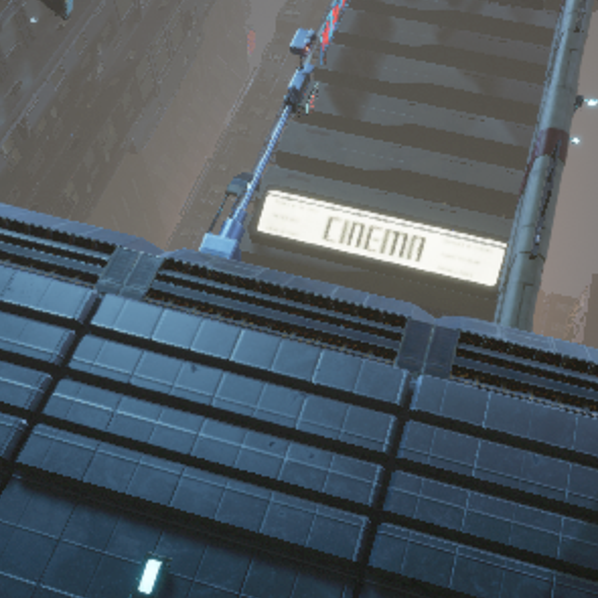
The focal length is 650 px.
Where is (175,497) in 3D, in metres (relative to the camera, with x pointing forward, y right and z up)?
(9.96, -1.97, -3.19)

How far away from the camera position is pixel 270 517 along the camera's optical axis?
9722 mm

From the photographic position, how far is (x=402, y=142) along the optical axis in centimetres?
3353

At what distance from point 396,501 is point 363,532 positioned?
28.7 inches

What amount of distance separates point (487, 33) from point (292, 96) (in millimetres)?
24337

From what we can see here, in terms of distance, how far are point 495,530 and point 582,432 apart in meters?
2.37

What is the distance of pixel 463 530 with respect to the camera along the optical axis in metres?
9.53

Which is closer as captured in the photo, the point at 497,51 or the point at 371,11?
the point at 497,51

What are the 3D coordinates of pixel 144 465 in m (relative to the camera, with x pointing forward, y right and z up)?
(10.31, -2.51, -2.75)

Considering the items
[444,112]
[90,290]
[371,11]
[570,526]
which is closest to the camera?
[570,526]

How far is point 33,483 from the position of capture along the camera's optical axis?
10.4 metres

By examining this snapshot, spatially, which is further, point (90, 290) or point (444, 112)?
point (444, 112)

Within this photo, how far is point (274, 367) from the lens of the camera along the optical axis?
37.3ft

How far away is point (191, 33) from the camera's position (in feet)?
201

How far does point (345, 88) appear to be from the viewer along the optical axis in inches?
1349

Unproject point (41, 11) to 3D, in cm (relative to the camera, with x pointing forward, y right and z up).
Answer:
(4283, -1506, 1623)

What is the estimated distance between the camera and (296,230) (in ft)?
93.2

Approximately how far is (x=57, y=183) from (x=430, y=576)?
3952 centimetres

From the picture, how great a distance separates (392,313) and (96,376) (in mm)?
5593

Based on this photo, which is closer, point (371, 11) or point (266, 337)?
point (266, 337)

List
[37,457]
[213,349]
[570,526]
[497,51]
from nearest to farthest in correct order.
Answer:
[570,526] → [37,457] → [213,349] → [497,51]

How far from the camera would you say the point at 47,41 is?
1621 inches

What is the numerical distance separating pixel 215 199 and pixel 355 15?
1307 inches
